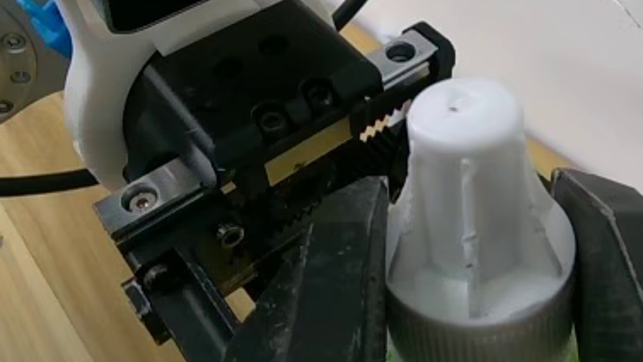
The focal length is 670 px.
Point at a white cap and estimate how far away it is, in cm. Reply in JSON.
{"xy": [480, 241], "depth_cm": 8.0}
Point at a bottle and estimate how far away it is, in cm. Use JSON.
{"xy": [476, 301], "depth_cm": 8.1}
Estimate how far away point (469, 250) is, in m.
0.080
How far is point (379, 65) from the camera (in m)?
0.138
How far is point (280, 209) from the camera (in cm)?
13.2
